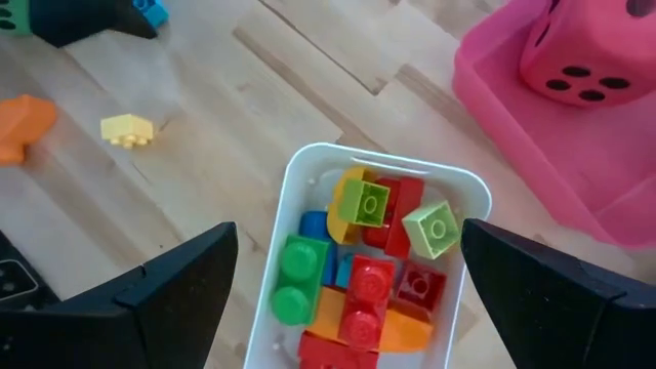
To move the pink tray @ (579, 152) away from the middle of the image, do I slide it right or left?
right
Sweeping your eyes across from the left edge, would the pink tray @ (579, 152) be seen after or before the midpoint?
after
